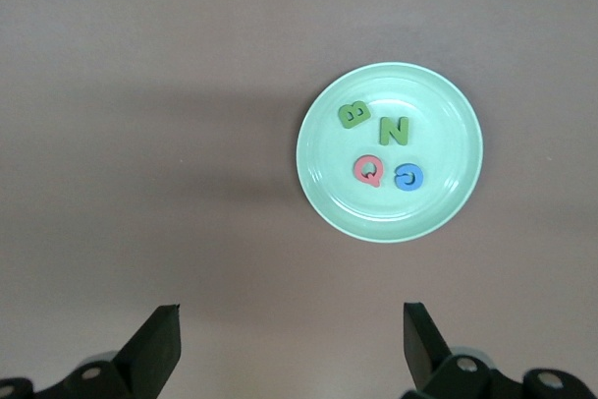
1. How far do the fingertips need to slide left or right to match up with the green letter at (387,128)? [meters] Digits only. Use signs: + is left.
-0.090
2. lateral offset of the pale mint green plate at (426,167) from the gripper fingers? [meters] Digits only. Use signs: + is left.
-0.136
3. Please tell me how far I should go up or down in the gripper's own frame to center on the pale mint green plate at (426,167). [meters] Digits only. Count up as positive.
0.034
4. Teleop check: in the wrist view, should I jog up or down to line up with the green letter at (387,128), and how far? [meters] Digits only. Use signs: + is up.
0.077
5. Is the gripper going to be short of the pale mint green plate at (426,167) even after moving 0.4m in the direction it points? Write 1 for yes and 0 for no.
0
